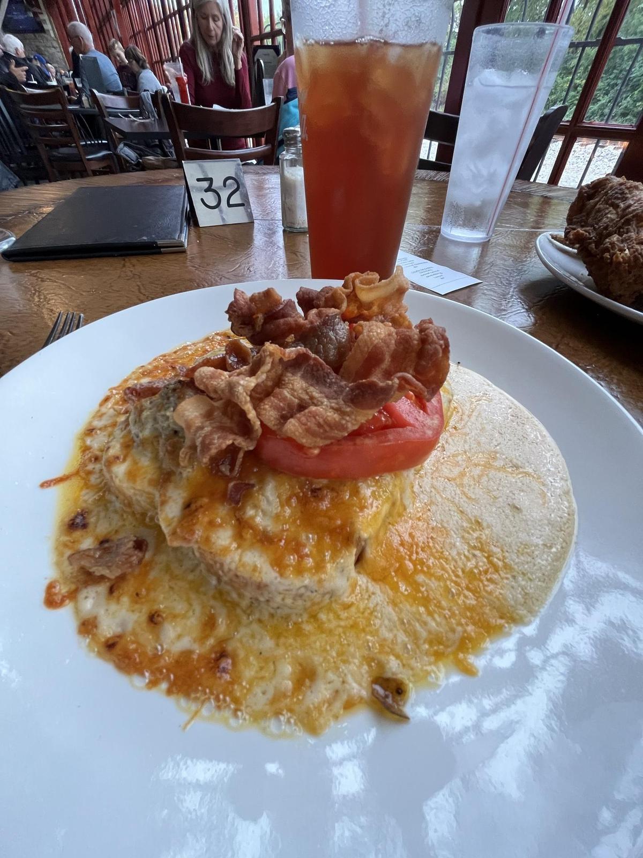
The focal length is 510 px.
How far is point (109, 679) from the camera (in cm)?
18.3
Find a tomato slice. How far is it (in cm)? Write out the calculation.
Pixel: (364, 446)
Opposite edges: (266, 463), (442, 427)
Apparent size = √((442 − 266)² + (463 − 427)²) = 180 px
Real size ≈ 7.3 cm
Distance = focal length × real size / apparent size = 510 × 7.3 / 180 = 20.7 cm
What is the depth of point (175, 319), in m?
0.310
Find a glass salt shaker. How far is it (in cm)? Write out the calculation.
Pixel: (292, 183)
Opposite edges: (291, 128), (294, 231)
Apparent size = √((294 − 291)² + (231 − 128)²) = 103 px
Real size ≈ 9.1 cm
Distance = focal length × real size / apparent size = 510 × 9.1 / 103 = 45.1 cm
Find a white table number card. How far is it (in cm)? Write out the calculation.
Pixel: (218, 192)
Opposite edges: (195, 161), (239, 222)
Apparent size = √((239 − 195)² + (222 − 161)²) = 75 px
Real size ≈ 7.1 cm
Distance = focal length × real size / apparent size = 510 × 7.1 / 75 = 48.3 cm
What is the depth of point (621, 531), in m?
0.215
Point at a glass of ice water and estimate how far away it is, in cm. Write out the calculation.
Pixel: (498, 120)
Opposite edges: (458, 240), (531, 24)
Apparent size = √((531 − 458)² + (240 − 24)²) = 228 px
Real size ≈ 18.5 cm
Distance = focal length × real size / apparent size = 510 × 18.5 / 228 = 41.4 cm
